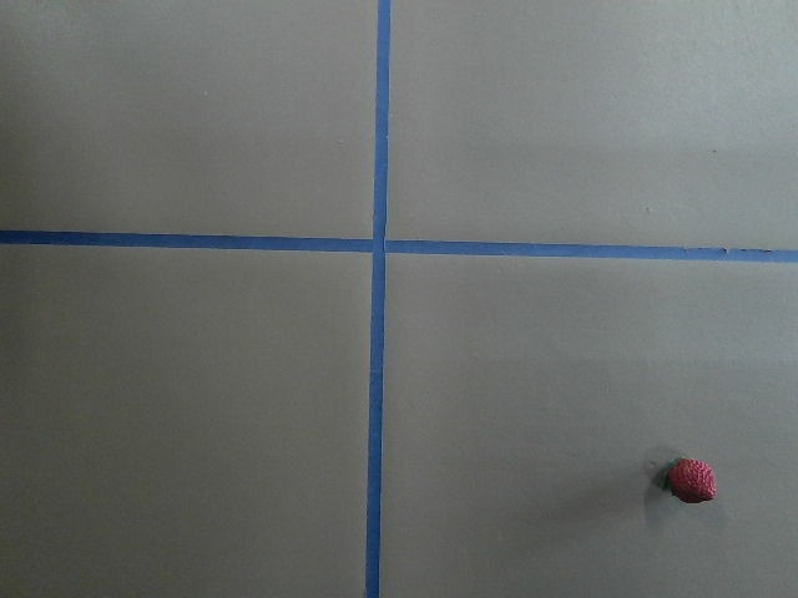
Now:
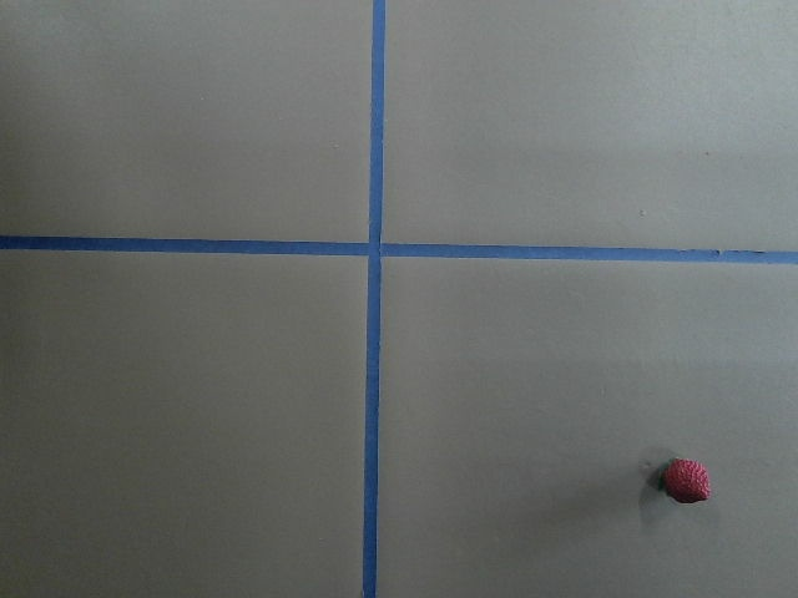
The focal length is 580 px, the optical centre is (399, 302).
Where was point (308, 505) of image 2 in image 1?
[311, 503]
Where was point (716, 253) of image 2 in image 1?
[723, 252]
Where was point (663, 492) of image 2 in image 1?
[668, 492]
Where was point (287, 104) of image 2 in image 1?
[291, 98]
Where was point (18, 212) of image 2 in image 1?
[19, 206]
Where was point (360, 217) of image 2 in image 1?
[365, 213]
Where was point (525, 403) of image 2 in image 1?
[530, 401]
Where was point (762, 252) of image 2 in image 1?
[769, 250]
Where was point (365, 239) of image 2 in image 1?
[370, 236]
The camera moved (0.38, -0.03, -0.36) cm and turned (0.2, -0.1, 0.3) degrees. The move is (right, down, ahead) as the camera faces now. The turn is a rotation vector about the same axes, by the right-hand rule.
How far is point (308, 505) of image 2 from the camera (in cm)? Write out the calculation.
Same point in image 1: (311, 503)
Lens distortion: small
With the camera's turn undone = (311, 503) rotated by (-0.2, 0.1, -0.3) degrees = (313, 506)
Shift in x = 313 - 308 = 5 px, too small to triangulate
Depth ≈ 42.3 cm
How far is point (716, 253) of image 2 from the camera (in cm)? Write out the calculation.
Same point in image 1: (723, 252)
Lens distortion: small
With the camera's turn undone = (723, 252) rotated by (-0.2, 0.1, -0.3) degrees = (724, 252)
Shift in x = 724 - 716 = 8 px, too small to triangulate
Depth ≈ 44.9 cm
